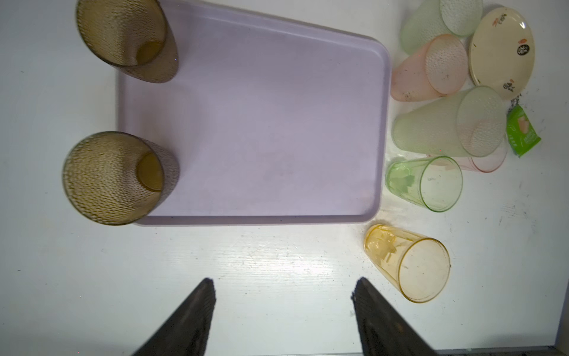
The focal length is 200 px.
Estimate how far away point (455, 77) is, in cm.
27.0
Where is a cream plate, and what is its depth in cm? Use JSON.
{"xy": [502, 47], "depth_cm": 37.5}
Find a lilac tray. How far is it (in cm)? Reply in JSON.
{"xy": [267, 114], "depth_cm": 29.2}
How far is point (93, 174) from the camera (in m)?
0.193
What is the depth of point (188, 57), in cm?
26.4
